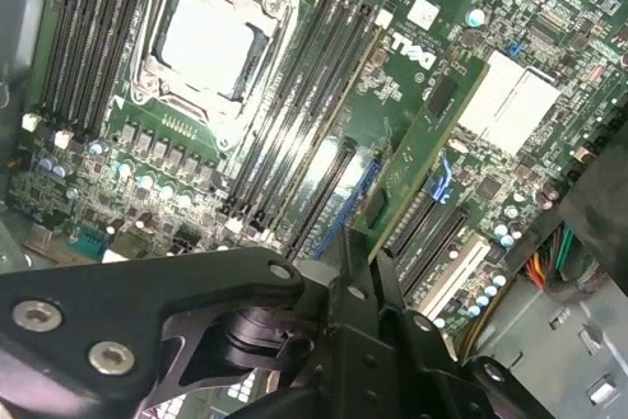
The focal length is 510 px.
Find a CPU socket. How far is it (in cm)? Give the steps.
Location: (217, 38)
Opposite edges: (142, 33), (269, 75)
Apparent span = √((269 − 142)² + (75 − 33)²) = 134 px
Physical span ≈ 7.3 cm
Depth = focal length × physical span ÷ apparent span = 510 × 7.3 ÷ 134 = 27.8 cm
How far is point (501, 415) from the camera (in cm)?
11.5
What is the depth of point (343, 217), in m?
0.326
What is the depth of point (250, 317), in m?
0.113
